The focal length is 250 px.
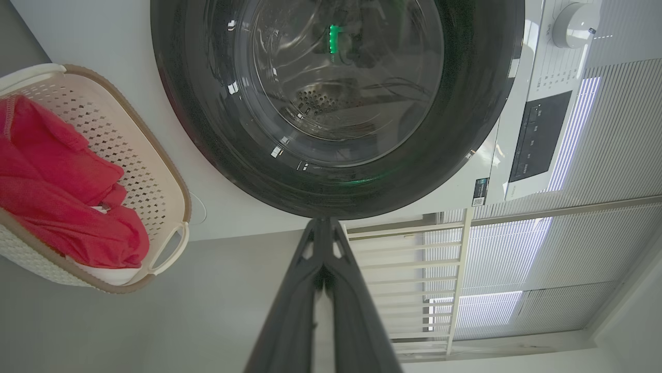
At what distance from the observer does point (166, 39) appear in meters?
0.321

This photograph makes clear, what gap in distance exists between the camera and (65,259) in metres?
0.310

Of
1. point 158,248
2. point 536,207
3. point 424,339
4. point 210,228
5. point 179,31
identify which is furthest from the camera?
point 424,339

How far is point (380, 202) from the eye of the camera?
1.486 ft

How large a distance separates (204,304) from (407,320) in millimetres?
2331

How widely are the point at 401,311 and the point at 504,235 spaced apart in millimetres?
1156

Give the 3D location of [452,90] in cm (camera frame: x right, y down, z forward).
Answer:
(17.1, -15.7, 35.5)

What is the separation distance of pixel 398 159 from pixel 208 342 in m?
0.690

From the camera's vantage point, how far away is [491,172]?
46.3cm

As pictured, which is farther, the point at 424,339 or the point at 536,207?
the point at 424,339

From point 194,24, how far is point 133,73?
15.4 centimetres

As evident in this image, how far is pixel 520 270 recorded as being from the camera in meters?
2.129

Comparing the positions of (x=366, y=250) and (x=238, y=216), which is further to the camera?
(x=366, y=250)

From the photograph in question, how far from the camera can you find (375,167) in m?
0.434

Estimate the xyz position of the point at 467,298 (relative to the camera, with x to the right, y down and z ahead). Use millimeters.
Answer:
(1291, 937, 2399)

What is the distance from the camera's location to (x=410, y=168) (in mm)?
419

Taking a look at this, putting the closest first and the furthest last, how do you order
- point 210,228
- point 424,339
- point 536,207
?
1. point 210,228
2. point 536,207
3. point 424,339

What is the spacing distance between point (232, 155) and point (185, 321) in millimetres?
468

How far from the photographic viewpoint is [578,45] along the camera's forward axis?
1.104 ft

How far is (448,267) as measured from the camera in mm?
2011

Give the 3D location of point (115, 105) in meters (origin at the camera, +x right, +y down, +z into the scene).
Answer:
(-0.342, -0.149, 0.380)

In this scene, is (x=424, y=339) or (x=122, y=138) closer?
(x=122, y=138)

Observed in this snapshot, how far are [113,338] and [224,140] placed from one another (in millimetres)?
417
